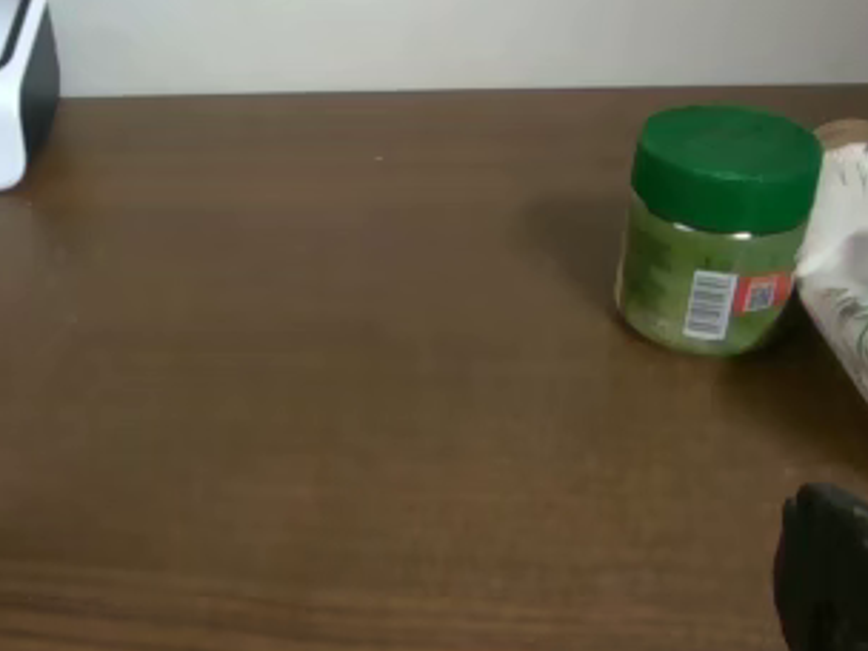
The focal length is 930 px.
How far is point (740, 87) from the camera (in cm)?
59.2
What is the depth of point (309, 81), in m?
0.624
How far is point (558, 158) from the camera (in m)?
0.519
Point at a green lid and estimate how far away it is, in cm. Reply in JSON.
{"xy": [726, 158], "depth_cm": 33.5}
